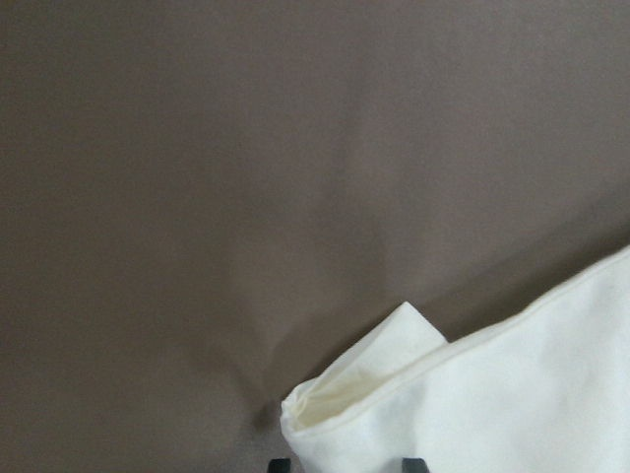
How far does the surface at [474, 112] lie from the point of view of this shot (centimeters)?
17 centimeters

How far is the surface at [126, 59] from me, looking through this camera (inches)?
6 inches

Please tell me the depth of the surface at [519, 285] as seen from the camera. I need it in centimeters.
18 centimeters

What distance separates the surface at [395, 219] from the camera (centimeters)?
17 centimeters

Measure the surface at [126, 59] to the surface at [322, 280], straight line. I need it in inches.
4 inches

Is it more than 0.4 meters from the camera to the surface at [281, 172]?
no

